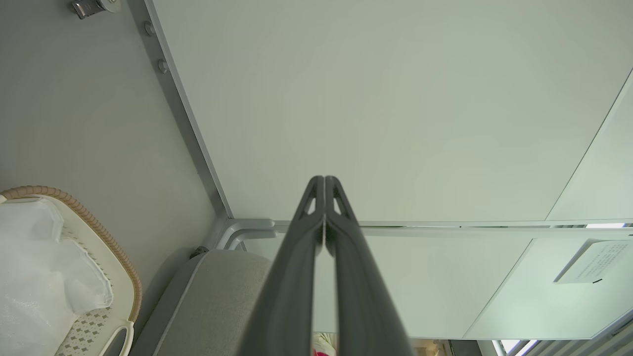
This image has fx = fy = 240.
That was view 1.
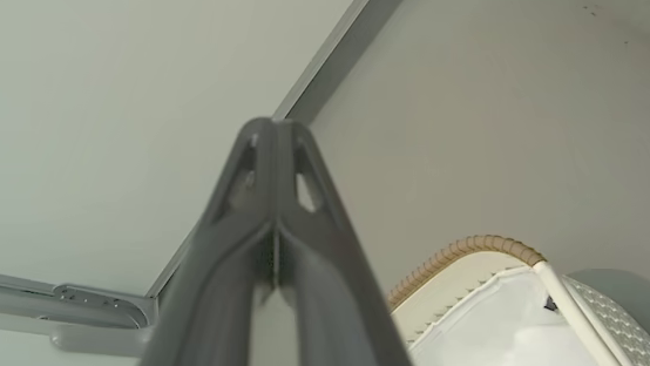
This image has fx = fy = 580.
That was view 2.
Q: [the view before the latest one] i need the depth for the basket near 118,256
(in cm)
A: approximately 36.8 cm
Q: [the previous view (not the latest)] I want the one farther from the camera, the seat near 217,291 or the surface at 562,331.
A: the surface at 562,331
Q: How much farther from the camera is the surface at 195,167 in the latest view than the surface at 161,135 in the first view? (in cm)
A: 20.7 cm
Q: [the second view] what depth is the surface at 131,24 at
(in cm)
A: approximately 67.4 cm
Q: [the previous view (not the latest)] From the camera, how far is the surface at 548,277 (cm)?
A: approximately 90.3 cm
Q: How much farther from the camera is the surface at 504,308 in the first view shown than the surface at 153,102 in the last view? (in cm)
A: 29.2 cm
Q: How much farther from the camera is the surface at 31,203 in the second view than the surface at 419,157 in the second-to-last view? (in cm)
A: 12.8 cm
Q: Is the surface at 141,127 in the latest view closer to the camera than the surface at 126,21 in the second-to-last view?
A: no
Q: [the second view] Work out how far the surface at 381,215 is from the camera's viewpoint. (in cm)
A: approximately 73.3 cm
